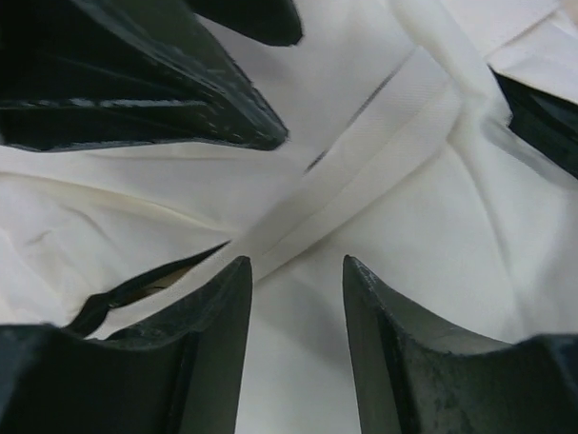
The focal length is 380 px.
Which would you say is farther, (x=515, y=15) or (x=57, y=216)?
(x=57, y=216)

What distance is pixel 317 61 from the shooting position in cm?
17.7

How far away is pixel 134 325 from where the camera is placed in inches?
3.21

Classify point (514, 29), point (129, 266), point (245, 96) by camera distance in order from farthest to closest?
point (129, 266) > point (514, 29) > point (245, 96)

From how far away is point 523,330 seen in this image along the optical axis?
6.11 inches

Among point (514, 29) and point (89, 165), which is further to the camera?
point (89, 165)

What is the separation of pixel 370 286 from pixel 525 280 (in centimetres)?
9.6

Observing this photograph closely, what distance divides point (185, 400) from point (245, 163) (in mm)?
137

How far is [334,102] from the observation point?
172 millimetres

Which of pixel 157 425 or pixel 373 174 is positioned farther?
pixel 373 174

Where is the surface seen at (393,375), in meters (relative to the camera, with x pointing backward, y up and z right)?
(-0.070, -0.030, 0.020)

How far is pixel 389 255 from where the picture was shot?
0.582 feet

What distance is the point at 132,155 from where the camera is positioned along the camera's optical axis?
20.4 centimetres

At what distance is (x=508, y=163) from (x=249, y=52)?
0.131m

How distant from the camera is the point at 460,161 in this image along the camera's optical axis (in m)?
0.170

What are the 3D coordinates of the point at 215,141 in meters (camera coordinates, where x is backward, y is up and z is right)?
(-0.125, 0.025, -0.024)

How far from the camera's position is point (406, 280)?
17.4cm

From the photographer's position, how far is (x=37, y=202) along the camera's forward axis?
0.717ft

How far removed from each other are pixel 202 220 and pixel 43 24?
12.8 centimetres

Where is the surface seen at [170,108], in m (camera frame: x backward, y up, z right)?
(-0.106, 0.030, -0.033)

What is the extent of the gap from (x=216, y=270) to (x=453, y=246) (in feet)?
0.376

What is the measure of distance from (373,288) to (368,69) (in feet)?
0.354

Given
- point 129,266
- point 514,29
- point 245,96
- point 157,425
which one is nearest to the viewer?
point 157,425
